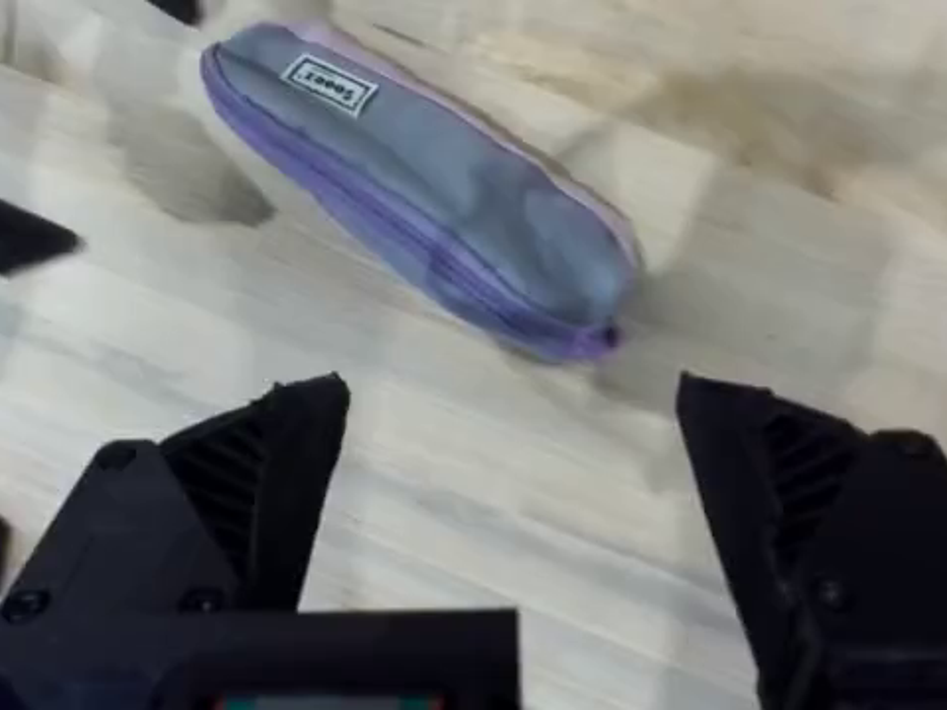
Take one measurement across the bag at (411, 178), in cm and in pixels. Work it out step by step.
True size ≈ 20.3 cm
Edges: (214, 46), (614, 315)
Size in the image = √((614 − 214)² + (315 − 46)²) = 482 px
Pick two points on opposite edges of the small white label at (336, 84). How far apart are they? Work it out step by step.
True size ≈ 3.5 cm
Edges: (294, 63), (366, 100)
Size in the image = √((366 − 294)² + (100 − 63)²) = 81 px
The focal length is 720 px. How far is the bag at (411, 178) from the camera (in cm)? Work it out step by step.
Depth = focal length × true size ÷ size in the image = 720 × 20.3 ÷ 482 = 30.3 cm
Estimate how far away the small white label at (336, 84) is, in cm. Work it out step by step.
Depth = focal length × true size ÷ size in the image = 720 × 3.5 ÷ 81 = 31.1 cm
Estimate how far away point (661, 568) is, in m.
0.424
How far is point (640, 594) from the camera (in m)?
0.431
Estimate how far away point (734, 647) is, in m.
0.430
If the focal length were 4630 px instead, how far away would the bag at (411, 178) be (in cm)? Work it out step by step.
Depth = focal length × true size ÷ size in the image = 4630 × 20.3 ÷ 482 = 195.0 cm
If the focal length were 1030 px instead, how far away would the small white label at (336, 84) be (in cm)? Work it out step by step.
Depth = focal length × true size ÷ size in the image = 1030 × 3.5 ÷ 81 = 44.5 cm
